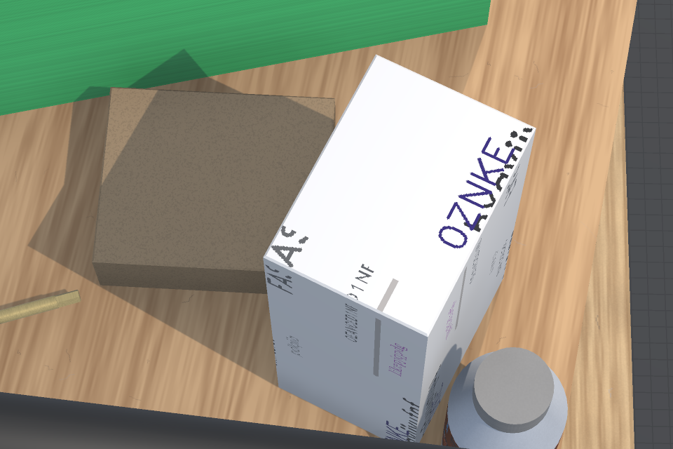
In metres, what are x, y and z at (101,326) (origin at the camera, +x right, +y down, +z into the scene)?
(-0.102, 0.044, 0.872)

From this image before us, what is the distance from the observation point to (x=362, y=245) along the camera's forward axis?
70.6cm

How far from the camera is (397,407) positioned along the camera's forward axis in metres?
0.80

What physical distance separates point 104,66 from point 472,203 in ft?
0.77

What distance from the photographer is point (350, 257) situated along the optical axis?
2.312 feet

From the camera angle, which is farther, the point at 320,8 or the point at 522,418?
the point at 320,8

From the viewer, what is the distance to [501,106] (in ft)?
2.98

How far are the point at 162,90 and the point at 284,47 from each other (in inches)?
2.41

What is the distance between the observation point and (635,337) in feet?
5.66

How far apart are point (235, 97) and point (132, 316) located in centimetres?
10.4

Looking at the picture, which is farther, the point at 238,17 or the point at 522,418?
the point at 238,17

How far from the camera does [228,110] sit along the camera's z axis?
872 mm

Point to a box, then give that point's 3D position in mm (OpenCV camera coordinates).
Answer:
(395, 250), at (20, 9, 706)

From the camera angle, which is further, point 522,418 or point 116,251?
point 116,251

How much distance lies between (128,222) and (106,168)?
2.7 centimetres

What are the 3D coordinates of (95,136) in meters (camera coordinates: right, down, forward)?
(-0.108, -0.039, 0.903)

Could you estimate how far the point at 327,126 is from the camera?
0.87m

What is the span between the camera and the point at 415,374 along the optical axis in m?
0.74
